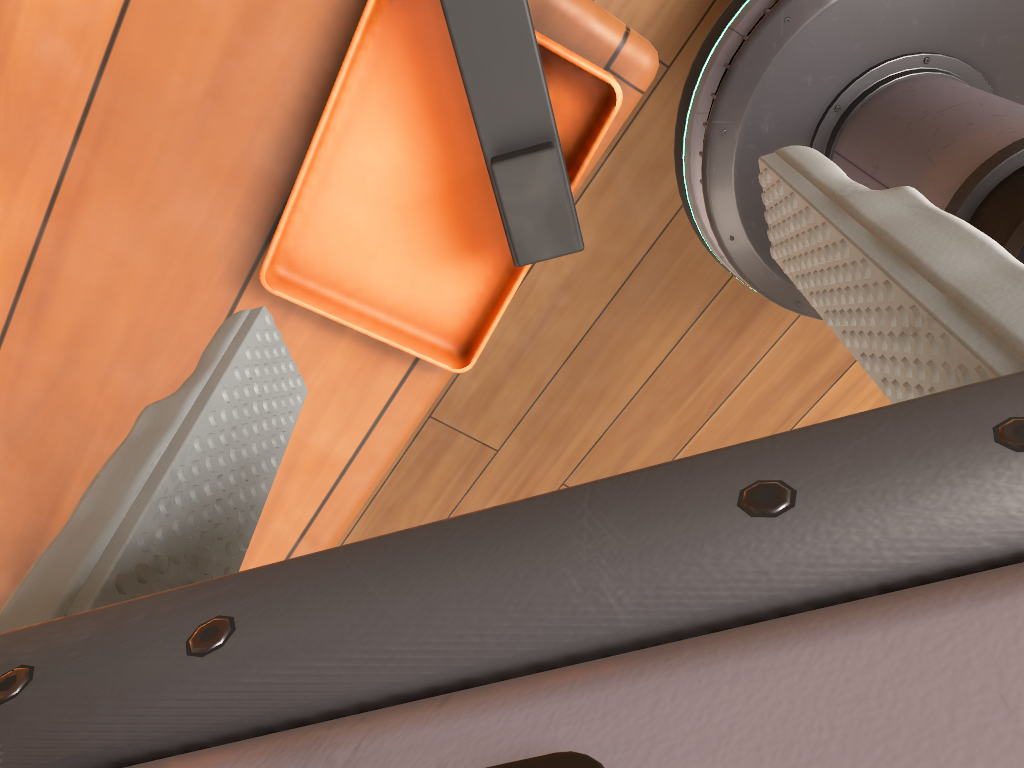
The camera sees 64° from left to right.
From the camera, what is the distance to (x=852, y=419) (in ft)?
0.24

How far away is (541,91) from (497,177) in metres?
0.04

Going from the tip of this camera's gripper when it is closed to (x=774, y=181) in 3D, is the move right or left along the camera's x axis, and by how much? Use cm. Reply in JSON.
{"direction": "right", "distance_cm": 5.1}

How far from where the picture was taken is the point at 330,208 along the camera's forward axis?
0.42m

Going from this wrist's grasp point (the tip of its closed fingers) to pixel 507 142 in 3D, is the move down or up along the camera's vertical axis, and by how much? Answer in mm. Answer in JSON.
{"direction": "up", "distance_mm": 85}

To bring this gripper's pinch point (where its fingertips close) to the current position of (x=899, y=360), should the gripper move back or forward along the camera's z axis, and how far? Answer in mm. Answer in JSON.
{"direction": "back", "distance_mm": 65}

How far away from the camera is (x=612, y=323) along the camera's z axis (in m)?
1.26

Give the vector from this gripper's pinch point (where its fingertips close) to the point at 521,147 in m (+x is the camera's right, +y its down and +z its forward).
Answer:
(0.003, -0.083, 0.184)

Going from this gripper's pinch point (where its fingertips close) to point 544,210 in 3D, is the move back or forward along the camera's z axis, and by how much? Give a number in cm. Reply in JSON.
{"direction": "forward", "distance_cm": 18.6}

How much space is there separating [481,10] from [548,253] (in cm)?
10.6

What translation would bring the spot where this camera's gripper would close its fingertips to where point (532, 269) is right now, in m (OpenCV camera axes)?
(0.029, -0.145, 1.025)

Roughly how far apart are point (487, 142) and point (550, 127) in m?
0.03

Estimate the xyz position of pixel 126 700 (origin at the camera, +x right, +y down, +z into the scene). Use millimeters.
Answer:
(-33, 27, 70)

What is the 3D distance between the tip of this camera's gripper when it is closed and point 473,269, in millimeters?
255

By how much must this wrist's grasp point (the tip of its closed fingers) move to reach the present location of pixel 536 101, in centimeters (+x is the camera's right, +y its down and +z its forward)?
(0.9, -10.0, 17.4)

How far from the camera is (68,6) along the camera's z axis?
0.37 metres

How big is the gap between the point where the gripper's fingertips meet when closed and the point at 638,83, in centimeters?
25.0

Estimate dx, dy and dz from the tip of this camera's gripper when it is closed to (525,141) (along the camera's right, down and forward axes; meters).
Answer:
(0.005, -0.085, 0.182)

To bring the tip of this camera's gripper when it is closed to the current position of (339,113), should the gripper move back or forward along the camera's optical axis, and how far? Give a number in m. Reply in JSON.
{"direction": "forward", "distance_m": 0.209}

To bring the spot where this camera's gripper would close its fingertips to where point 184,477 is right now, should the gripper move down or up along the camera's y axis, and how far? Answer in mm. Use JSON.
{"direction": "down", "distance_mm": 38}
